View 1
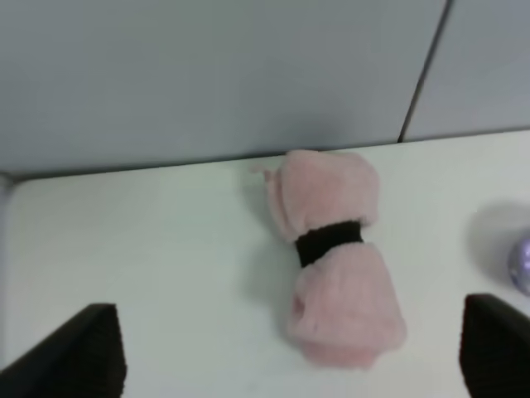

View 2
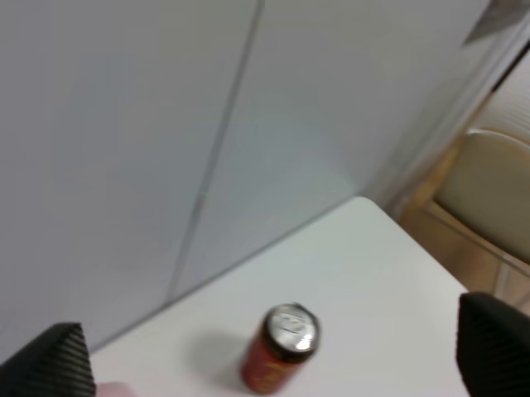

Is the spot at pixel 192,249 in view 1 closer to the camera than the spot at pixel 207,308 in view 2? yes
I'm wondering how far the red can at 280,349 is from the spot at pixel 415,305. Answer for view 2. 33.0 cm
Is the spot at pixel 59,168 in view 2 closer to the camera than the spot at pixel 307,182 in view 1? yes
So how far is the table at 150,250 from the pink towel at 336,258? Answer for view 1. 18.7 cm
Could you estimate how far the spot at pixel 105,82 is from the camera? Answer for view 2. 25.6 cm
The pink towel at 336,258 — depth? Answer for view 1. 36.4 cm
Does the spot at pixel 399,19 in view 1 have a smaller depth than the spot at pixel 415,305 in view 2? yes
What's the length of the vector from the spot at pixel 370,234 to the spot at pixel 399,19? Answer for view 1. 20.0 cm
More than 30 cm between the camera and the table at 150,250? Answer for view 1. yes
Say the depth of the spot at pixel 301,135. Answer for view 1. 44.4 cm
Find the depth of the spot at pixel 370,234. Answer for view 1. 44.6 cm
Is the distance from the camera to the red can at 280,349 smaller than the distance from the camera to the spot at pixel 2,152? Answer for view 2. no
